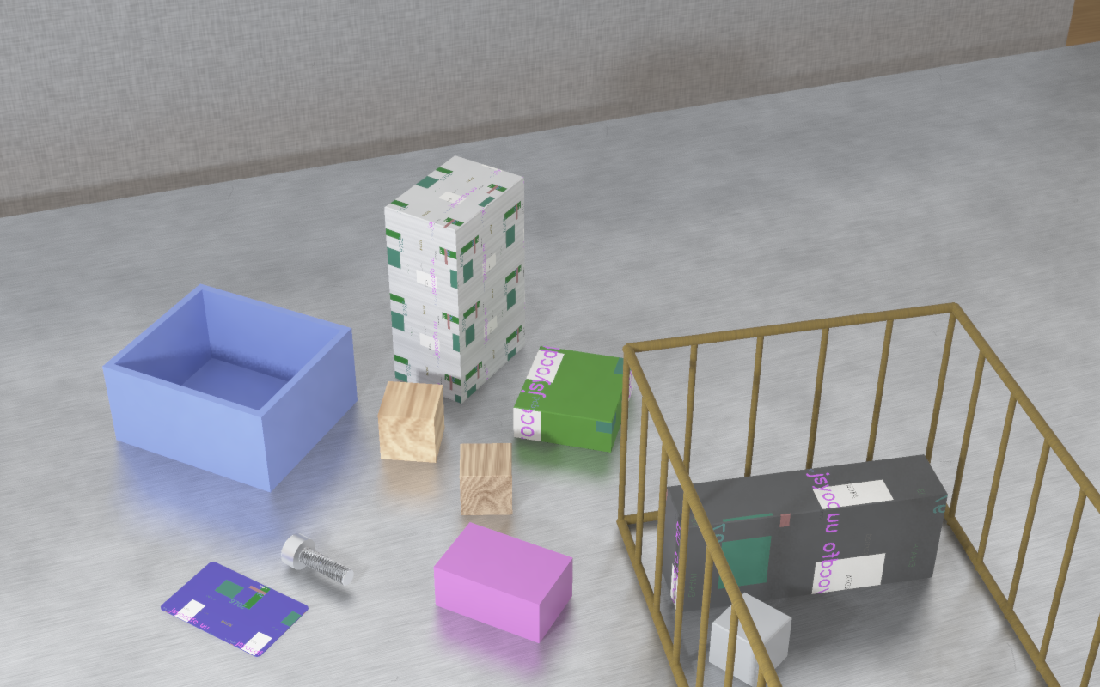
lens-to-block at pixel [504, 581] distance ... 1.08m
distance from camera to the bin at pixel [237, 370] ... 1.32m
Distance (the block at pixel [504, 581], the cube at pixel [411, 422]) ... 0.18m
